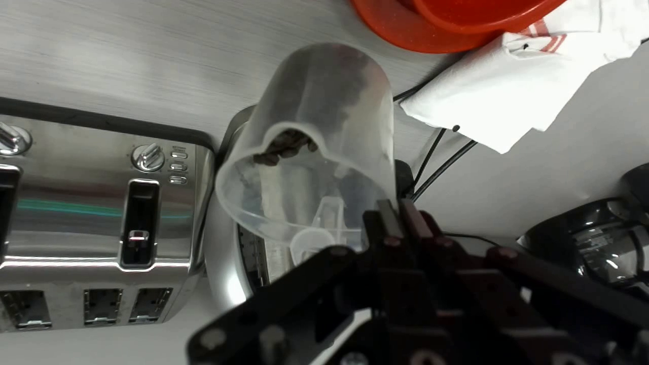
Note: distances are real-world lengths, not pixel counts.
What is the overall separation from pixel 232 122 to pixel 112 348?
397 mm

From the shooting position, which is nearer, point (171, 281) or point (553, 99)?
point (171, 281)

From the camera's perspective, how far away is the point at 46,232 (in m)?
0.335

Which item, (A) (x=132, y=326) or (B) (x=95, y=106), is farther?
(A) (x=132, y=326)

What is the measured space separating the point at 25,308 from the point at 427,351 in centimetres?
47.7

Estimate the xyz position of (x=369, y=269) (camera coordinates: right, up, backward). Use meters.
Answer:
(0.015, -0.028, -0.122)

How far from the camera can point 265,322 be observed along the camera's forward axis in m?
0.090

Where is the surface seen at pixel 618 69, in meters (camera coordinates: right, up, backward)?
(0.426, 0.165, -0.540)

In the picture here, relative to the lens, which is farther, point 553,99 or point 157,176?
point 553,99

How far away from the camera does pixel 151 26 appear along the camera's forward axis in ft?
1.096

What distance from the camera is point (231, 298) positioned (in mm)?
375

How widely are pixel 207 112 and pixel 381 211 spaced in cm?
33.5

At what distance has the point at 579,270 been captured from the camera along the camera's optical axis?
1.102 m

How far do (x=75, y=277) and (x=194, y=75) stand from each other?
0.743 ft

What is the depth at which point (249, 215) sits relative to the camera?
0.188 m

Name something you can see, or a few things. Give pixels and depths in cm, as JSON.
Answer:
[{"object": "jar", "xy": [330, 92], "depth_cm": 17.4}, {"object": "bowl", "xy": [477, 14], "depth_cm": 33.6}]

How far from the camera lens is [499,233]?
3.565ft

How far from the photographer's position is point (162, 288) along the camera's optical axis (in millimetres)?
408
